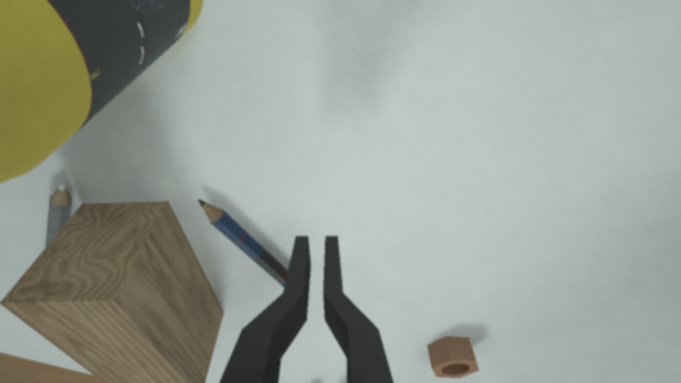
Operator: Range to the pencil at (245, 242)? Measure in centimeters.
Robot: 19.8
Operator: Compute the norm of the vector from the surface at (127, 134) to the block at (122, 296). Measure in centimeters.
Robot: 7.4
Operator: What distance is the bottle at (73, 65) from the camera at? Measure in centimeters.
Robot: 6.0
Operator: What's the distance to the block at (122, 296) from the camera position? Measure in centimeters.
Robot: 14.7
Operator: Roughly how far is the nut at (450, 354) from the surface at (536, 90) in the actual scene? Measure in centimeters.
Robot: 22.9
Operator: Tell me the distance between the camera and the nut at (450, 354). Measure in centimeters.
Robot: 28.5
Operator: Determine whether the surface at (526, 189) is positioned farther from the camera than the surface at (269, 279). Yes or no?
Robot: no
